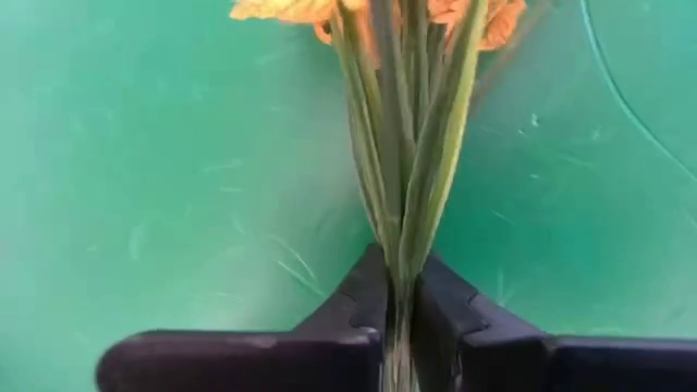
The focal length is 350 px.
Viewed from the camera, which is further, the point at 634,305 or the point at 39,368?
the point at 39,368

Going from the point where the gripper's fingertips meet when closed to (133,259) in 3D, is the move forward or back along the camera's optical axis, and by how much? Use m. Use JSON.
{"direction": "forward", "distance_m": 0.026}

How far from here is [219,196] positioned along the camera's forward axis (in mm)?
125

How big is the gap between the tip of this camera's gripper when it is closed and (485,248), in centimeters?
3.2

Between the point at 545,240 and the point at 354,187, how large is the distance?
0.06 m

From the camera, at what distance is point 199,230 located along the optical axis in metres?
0.13

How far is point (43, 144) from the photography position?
135 millimetres

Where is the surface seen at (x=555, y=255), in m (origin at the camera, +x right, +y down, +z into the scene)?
(0.062, 0.017, 0.107)

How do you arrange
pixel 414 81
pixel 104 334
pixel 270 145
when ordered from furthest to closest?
pixel 104 334 → pixel 270 145 → pixel 414 81

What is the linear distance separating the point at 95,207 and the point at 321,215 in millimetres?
90

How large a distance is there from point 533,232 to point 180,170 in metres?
0.12

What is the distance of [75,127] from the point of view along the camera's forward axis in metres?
0.13

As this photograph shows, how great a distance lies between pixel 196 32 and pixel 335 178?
68 millimetres

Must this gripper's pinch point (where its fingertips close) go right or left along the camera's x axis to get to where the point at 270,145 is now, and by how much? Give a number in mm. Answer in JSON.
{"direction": "left", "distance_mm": 37}

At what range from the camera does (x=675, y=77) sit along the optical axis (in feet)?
0.32

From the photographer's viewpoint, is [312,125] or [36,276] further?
[36,276]

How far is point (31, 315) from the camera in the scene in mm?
149

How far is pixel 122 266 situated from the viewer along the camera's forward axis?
0.14 m

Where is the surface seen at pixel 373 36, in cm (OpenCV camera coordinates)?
(0.6, -4.5, 9.7)

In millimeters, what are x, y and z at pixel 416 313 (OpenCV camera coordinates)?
(14, 24, 76)

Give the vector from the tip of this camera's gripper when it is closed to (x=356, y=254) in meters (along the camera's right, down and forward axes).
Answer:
(-0.008, 0.000, 0.010)

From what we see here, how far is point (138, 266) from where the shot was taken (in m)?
0.14

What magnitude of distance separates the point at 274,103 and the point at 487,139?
2.69 inches

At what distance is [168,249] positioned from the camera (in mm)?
132

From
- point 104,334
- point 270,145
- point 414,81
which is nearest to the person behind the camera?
point 414,81

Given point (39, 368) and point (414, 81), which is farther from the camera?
point (39, 368)

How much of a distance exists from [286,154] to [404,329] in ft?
0.22
